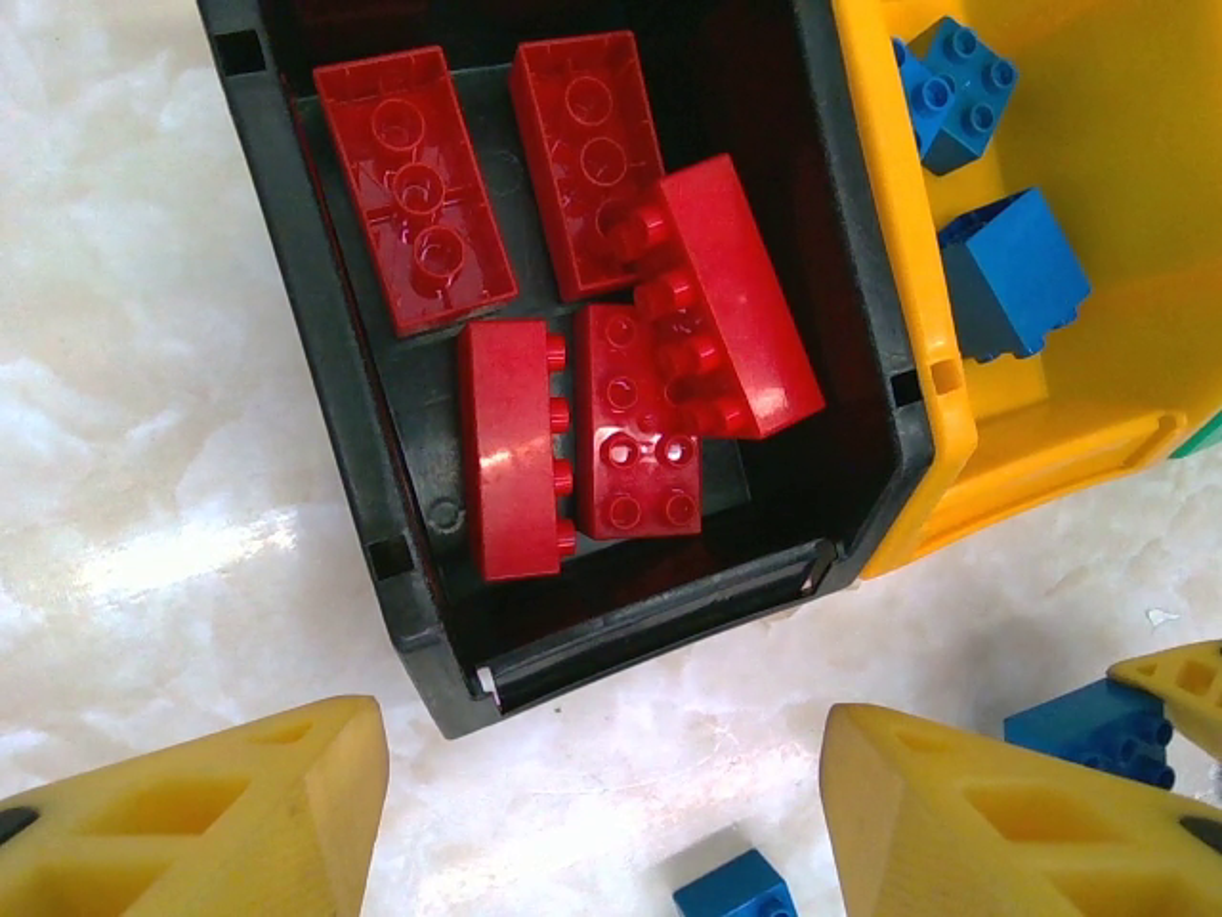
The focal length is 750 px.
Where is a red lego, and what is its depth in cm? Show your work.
Location: (392, 109)
Endpoints: (375, 58), (459, 318)
Span in the image = sqrt((459 - 375)^2 + (318 - 58)^2) = 273 px
Physical span: about 6.5 cm
Depth = focal length * physical span / span in the image = 750 * 6.5 / 273 = 17.9 cm
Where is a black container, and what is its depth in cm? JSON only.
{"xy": [749, 85], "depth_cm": 17.5}
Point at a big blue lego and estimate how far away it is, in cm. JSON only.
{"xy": [1110, 726], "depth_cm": 23.9}
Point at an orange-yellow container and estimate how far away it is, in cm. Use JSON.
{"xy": [1114, 115], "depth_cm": 21.8}
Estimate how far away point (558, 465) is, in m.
0.191
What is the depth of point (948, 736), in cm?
8.0
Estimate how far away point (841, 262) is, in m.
0.162
